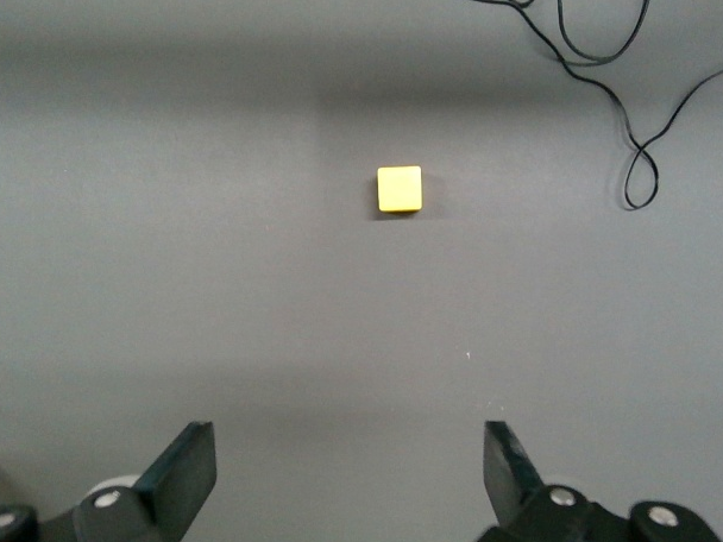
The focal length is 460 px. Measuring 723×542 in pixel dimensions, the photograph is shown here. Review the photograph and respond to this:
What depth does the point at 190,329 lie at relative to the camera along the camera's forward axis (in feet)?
2.06

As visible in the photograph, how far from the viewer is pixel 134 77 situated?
23.82 inches

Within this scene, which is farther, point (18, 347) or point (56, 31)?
point (18, 347)

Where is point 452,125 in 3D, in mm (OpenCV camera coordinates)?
(114, -183, 575)

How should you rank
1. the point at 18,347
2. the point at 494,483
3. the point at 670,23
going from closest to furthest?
the point at 494,483 < the point at 670,23 < the point at 18,347

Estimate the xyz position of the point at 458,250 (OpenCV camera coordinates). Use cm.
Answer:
(12.4, -2.7, 58.7)

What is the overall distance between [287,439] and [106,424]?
25.9 centimetres

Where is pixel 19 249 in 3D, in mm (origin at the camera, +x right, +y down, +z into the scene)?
(-471, -30, 638)

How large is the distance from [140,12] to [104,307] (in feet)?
1.28

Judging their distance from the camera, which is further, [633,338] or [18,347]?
[18,347]

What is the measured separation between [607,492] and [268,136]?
0.65 metres

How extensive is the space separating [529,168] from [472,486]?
42.6cm

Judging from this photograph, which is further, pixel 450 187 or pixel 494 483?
pixel 450 187

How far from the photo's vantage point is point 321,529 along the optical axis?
634 mm

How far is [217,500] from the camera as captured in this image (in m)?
0.64

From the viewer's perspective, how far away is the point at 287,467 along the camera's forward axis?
0.63 m

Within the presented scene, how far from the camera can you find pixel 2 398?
658 mm

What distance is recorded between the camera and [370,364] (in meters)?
0.61

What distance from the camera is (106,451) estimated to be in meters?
0.65

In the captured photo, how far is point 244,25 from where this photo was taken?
0.59 meters

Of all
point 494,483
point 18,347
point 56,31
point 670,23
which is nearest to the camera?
point 494,483

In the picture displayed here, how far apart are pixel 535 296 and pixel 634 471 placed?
268 mm

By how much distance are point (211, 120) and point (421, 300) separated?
0.36 meters
